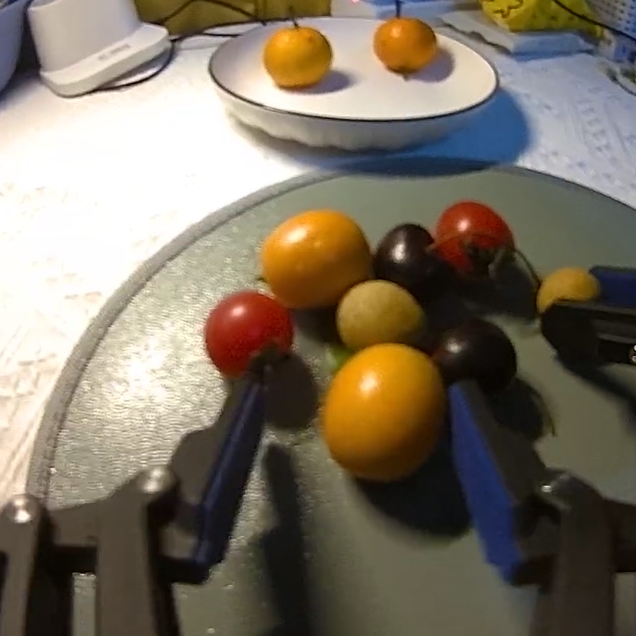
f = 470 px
Measured from the camera's view, what's the offset of the orange located at x=383, y=412 from the white plate located at x=361, y=106 in left/right, up/down and forward/back? Report lengths in metres. Use signs: + is left and up and forward.
=> [-0.002, -0.133, -0.155]
Looking at this image, is the orange located at x=383, y=412 narrow enough for a gripper whose fingers open to 0.01 m? (Y/N)
=> N
